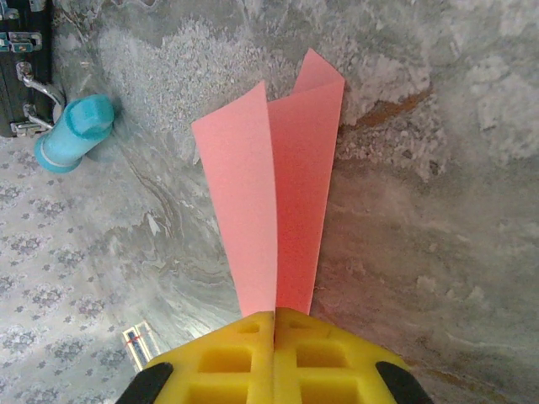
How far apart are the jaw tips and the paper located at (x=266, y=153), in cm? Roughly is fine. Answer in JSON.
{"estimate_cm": 6}
